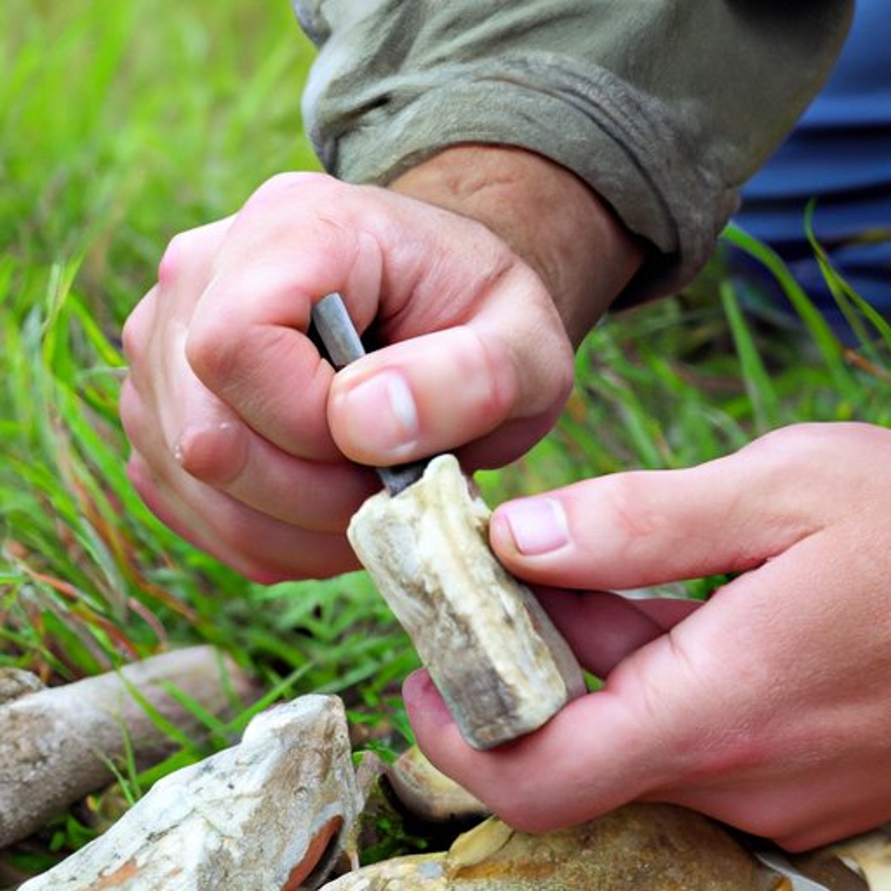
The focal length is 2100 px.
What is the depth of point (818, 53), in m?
0.620
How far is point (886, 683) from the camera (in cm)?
44.7
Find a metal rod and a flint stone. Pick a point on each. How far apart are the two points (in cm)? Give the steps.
Metal rod: at (341, 357), depth ≈ 46.0 cm
Flint stone: at (463, 608), depth ≈ 42.3 cm
Difference across the image ≈ 5.8 cm
Depth difference = 46.0 - 42.3 = 3.7 cm
Total distance = √(difference across the image² + depth difference²) = √(5.8² + 3.7²) = 6.9 cm
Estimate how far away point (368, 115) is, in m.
0.591
